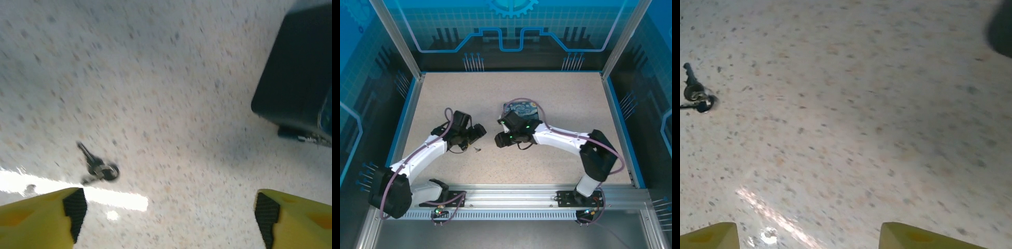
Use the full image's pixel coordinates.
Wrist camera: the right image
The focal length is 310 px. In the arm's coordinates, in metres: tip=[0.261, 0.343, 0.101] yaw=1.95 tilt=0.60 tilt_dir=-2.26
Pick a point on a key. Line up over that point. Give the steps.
Key: at (695, 93)
Spot straight below the gripper: (856, 191)
Error right in the image ≈ -0.110 m
Error up in the image ≈ 0.063 m
Image right, in the arm's axes = (cos(yaw), sin(yaw)) = (cos(1.95), sin(1.95)) = (-0.370, 0.929)
Image up, in the arm's axes = (-sin(yaw), cos(yaw)) = (-0.929, -0.370)
Move = error right × image right + error up × image up = -0.110 × (-0.370, 0.929) + 0.063 × (-0.929, -0.370) = (-0.018, -0.126) m
Target = tip + move = (0.261, 0.343) + (-0.018, -0.126) = (0.243, 0.217) m
Length of the move = √((-0.018)² + (-0.126)²) = 0.127 m
Lined up before the move (within 0.02 m)? 0.127 ≥ 0.02, so no
